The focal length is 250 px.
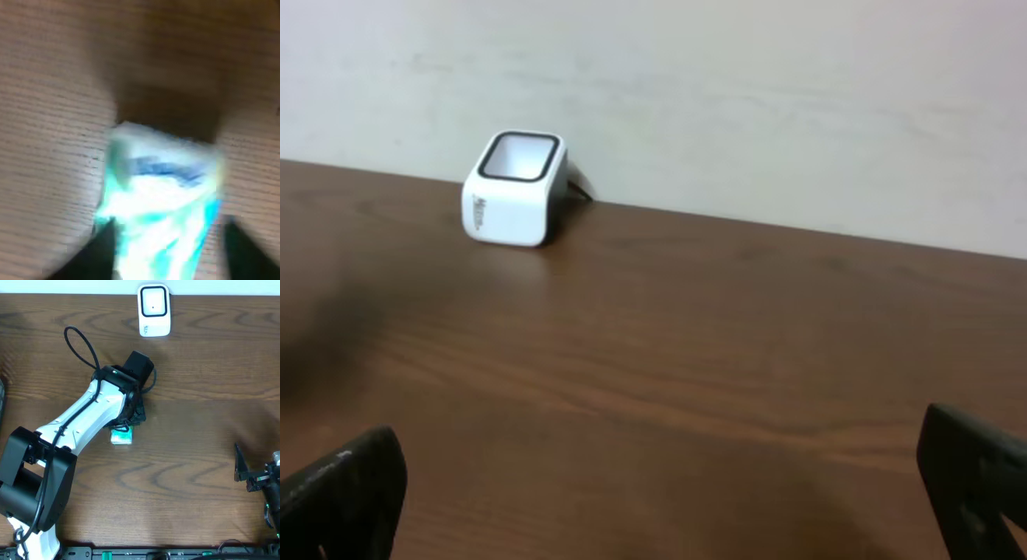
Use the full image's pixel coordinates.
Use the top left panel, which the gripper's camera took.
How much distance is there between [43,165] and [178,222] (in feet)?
0.260

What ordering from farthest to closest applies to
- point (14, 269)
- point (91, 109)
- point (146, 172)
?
point (14, 269) > point (91, 109) > point (146, 172)

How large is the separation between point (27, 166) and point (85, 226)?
0.048 meters

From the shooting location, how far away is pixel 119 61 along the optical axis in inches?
4.70

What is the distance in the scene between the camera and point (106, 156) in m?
0.137

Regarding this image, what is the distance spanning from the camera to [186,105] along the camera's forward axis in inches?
4.83

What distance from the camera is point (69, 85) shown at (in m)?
0.126

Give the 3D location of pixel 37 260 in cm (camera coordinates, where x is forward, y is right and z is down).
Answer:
(16.6, -6.4, 7.6)

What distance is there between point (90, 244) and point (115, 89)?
0.074m

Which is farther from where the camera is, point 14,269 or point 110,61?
point 14,269

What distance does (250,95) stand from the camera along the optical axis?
11.7 centimetres

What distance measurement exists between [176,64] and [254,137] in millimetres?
54

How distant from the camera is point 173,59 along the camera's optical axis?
0.116 metres

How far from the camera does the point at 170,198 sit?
0.108 m

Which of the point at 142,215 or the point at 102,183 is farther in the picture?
the point at 102,183

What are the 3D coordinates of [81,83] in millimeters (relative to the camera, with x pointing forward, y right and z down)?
(125, -27, -27)

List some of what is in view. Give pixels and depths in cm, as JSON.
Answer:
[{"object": "packet", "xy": [163, 203], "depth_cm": 10.9}]

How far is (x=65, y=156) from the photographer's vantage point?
13.9 cm
